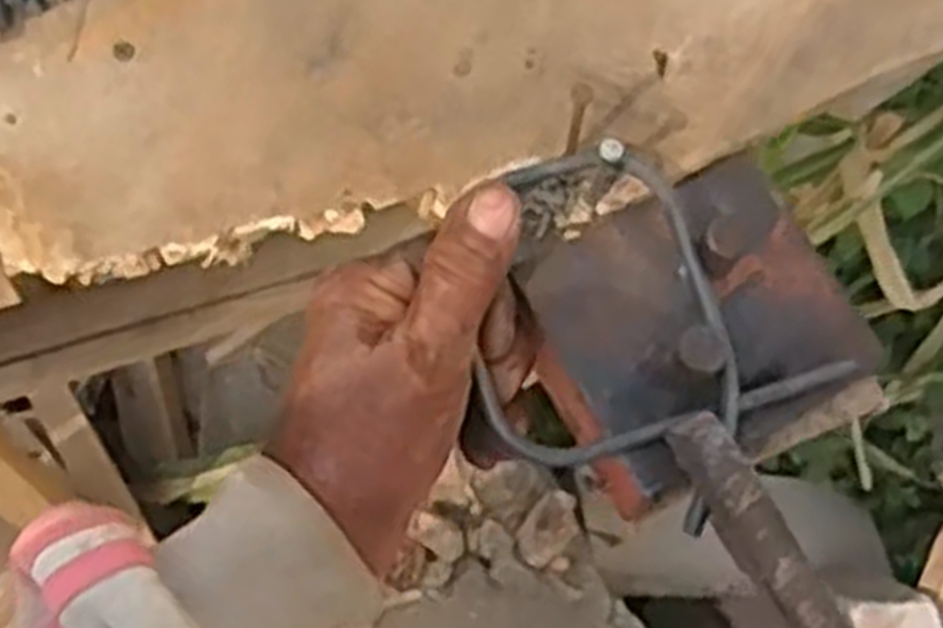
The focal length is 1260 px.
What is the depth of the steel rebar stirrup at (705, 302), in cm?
41.7
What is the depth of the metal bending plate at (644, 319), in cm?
41.9
